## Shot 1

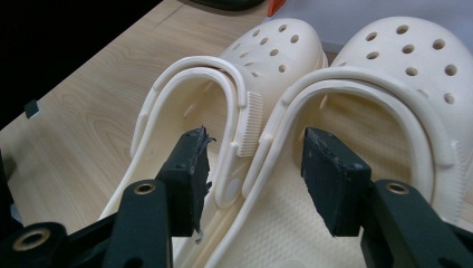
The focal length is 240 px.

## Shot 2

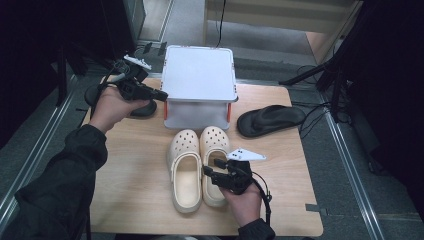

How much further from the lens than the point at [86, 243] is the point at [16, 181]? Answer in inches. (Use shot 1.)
9.4 inches.
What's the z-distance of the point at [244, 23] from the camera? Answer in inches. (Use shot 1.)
14.0 inches.
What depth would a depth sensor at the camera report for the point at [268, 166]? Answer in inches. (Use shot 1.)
5.3 inches.
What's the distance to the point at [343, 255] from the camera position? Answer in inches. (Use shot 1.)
5.8 inches.
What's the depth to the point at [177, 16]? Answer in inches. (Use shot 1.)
17.1 inches.
